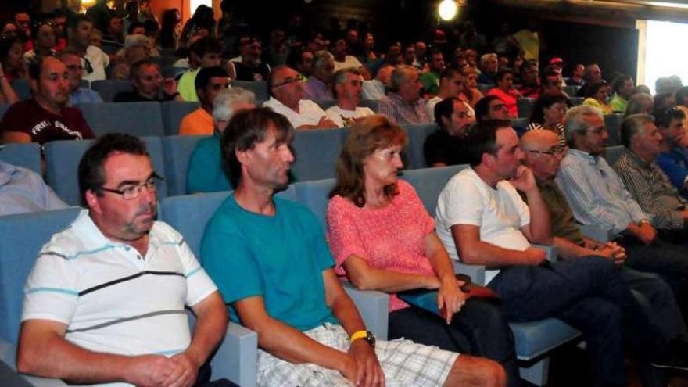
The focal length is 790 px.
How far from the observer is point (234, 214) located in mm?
2111

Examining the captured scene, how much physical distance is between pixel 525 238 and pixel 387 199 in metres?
0.78

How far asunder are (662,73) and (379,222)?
879 cm

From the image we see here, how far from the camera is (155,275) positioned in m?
1.83

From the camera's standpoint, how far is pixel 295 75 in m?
4.54

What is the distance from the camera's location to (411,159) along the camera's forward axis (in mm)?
4324

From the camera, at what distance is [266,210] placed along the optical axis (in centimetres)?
219

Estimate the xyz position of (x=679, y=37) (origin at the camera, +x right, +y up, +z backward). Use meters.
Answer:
(4.17, 1.93, -9.78)

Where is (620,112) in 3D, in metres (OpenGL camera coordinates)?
(2.49, 0.73, -7.10)

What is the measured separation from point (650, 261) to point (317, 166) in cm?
158

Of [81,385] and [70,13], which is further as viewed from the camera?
[70,13]

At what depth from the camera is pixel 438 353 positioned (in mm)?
2117

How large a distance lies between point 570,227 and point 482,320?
1137 mm

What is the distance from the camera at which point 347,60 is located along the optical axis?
339 inches

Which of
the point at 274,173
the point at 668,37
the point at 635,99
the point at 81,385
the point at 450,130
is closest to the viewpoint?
the point at 81,385

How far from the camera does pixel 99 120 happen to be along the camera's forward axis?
4098mm

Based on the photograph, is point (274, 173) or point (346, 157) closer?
point (274, 173)

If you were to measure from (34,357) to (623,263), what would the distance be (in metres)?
2.61

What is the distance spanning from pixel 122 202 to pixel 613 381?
1833 millimetres

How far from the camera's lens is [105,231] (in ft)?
5.96

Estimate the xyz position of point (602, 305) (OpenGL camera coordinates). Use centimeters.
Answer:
(90, -39, -276)

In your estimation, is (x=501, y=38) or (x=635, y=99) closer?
(x=635, y=99)

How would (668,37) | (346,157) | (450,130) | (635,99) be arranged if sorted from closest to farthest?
(346,157) → (450,130) → (635,99) → (668,37)
